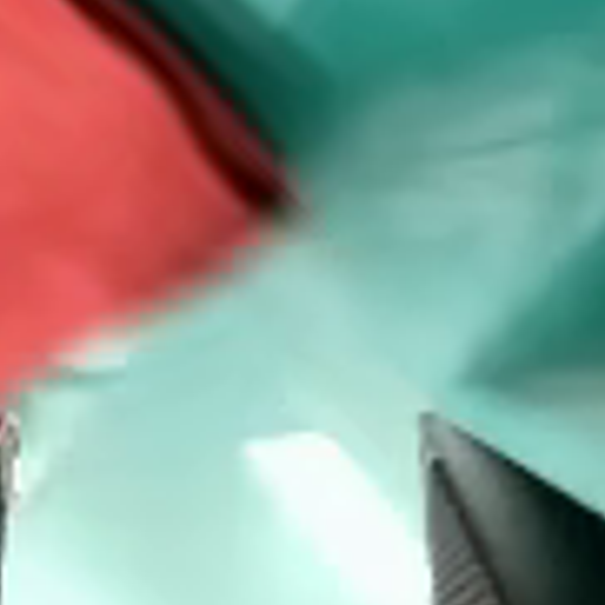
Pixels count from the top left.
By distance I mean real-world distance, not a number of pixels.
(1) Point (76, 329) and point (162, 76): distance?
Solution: Around 4.9cm.
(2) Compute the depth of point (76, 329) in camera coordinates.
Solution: I'd estimate 19.5cm.
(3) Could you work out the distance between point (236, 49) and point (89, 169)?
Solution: It's about 2.9cm.
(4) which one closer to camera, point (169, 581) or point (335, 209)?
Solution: Point (335, 209) is closer to the camera.
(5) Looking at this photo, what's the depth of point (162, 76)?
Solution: It's roughly 15.7cm from the lens.
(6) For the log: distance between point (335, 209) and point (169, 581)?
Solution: It's about 9.4cm.
